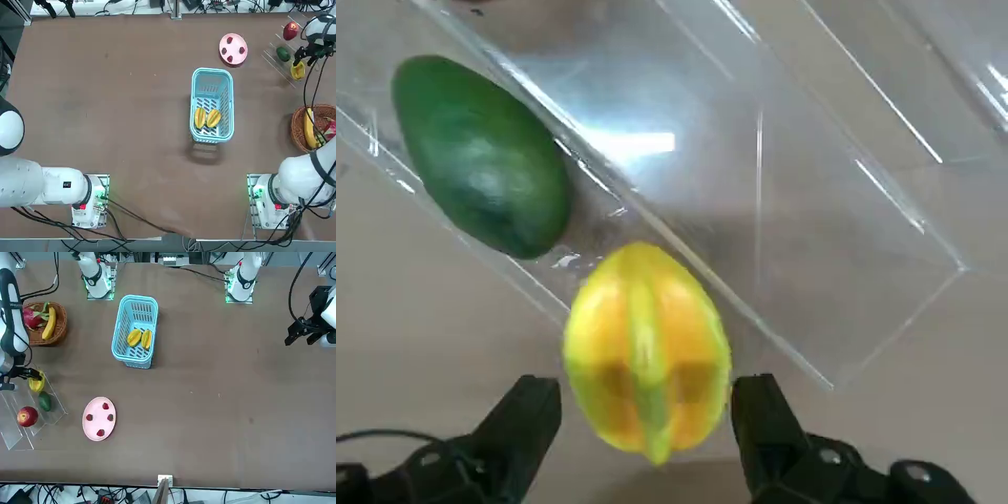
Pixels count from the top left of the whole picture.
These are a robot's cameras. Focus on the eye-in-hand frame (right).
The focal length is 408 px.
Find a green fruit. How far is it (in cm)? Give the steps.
Location: (484, 157)
Endpoints: (396, 70), (561, 236)
Size in pixels = sqrt((561 - 396)^2 + (236 - 70)^2) = 234 px
True size: about 9.5 cm
Depth = focal length * true size / size in pixels = 408 * 9.5 / 234 = 16.6 cm
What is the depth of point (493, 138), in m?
0.157
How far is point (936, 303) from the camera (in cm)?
26.7
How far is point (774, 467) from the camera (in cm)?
9.7
